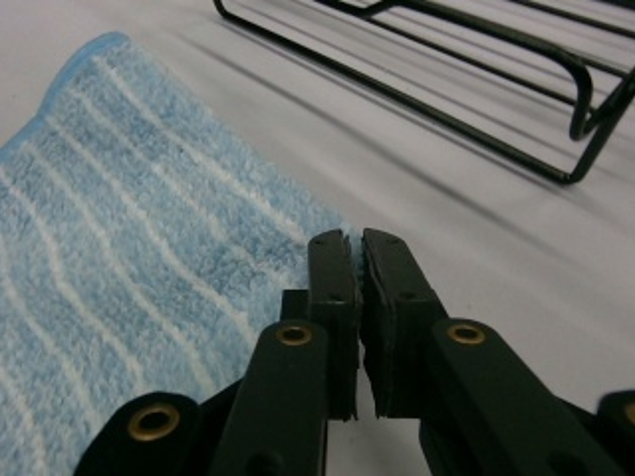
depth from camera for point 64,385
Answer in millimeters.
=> It's about 111 mm away.
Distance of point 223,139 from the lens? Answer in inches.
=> Point 223,139 sits about 6.3 in away.
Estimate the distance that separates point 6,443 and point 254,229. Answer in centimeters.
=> About 8.1 cm apart.
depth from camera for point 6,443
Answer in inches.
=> Looks like 4.0 in.
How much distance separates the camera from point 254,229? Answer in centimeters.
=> It's about 13.1 cm away.
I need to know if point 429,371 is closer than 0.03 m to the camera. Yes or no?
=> No.
